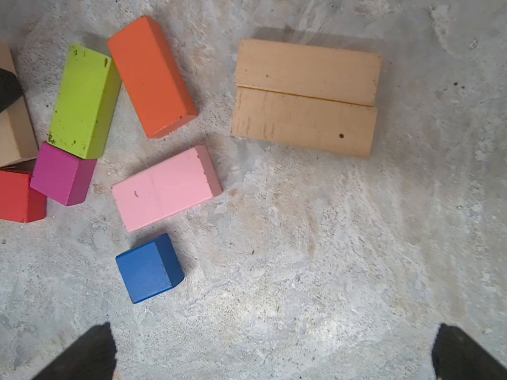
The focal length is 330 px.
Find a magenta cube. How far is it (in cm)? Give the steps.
Pixel: (63, 173)
Endpoints: (53, 199), (69, 153)
Size in pixels = √((69 - 53)² + (199 - 153)²) = 49 px
Real size ≈ 3.0 cm
Depth = focal length × real size / size in pixels = 330 × 3.0 / 49 = 20.2 cm
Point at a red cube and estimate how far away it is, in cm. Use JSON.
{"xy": [17, 203], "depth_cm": 21.2}
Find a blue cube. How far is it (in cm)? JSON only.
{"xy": [150, 268], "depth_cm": 19.4}
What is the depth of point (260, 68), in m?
0.175
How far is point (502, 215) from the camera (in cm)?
16.7
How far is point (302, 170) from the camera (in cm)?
18.7
